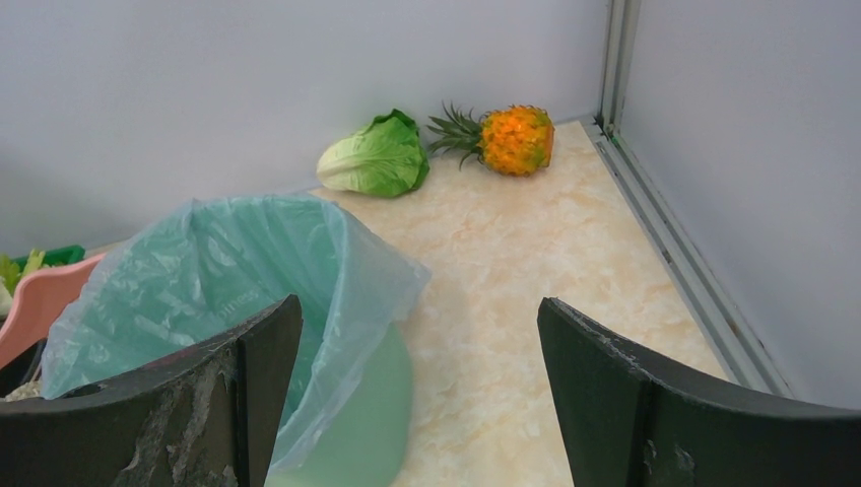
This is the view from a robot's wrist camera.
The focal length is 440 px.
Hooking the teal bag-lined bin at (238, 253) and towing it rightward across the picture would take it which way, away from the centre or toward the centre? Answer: toward the centre
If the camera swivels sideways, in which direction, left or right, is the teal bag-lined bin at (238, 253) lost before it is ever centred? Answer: right
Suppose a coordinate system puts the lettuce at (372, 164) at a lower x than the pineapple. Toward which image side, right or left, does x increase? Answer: right
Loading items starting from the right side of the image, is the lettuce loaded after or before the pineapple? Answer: after
